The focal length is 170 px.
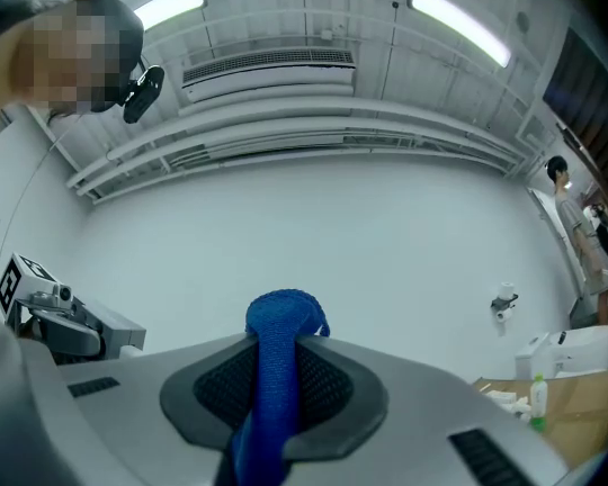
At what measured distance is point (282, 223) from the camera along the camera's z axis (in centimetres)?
111.9

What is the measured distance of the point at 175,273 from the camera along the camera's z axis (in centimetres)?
89.9

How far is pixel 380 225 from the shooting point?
1128mm

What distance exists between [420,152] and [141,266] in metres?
2.69

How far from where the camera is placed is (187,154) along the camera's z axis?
4.161 ft

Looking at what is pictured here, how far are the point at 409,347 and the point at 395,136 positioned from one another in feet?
5.70

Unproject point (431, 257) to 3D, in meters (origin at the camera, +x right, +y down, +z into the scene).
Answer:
(0.851, 0.085, 1.011)

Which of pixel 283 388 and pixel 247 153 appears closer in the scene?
pixel 283 388

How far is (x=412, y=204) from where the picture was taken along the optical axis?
4.098 feet

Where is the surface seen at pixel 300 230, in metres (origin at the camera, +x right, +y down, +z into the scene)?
(-0.025, -0.084, 1.094)

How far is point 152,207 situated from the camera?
121.2 centimetres

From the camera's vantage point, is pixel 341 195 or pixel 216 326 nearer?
pixel 216 326

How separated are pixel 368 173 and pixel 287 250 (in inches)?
40.25

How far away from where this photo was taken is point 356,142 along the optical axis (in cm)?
155.3

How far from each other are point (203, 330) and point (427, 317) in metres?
1.23

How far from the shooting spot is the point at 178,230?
1080 mm

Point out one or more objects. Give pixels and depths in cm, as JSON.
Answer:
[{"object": "cloth", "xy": [277, 363], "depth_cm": 8.7}]

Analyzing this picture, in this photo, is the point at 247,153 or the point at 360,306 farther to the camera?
the point at 247,153
